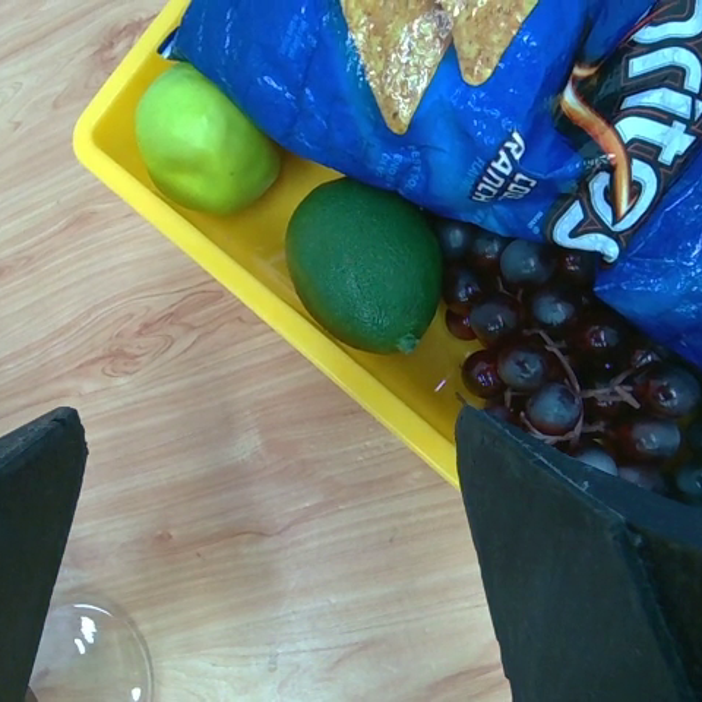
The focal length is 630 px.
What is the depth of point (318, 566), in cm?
30.8
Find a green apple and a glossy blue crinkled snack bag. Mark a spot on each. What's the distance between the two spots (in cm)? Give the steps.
Green apple: pixel (209, 154), depth: about 28.3 cm
Glossy blue crinkled snack bag: pixel (670, 138), depth: about 19.4 cm
Offset in the image plane: about 15.3 cm
Depth offset = 28.3 - 19.4 = 8.9 cm
Straight-line distance = sqrt(offset in the image plane^2 + depth offset^2) = sqrt(15.3^2 + 8.9^2) = 17.7 cm
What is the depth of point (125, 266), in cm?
36.3
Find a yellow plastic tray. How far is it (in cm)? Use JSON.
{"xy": [106, 149], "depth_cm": 31.0}
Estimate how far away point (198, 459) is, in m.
0.334
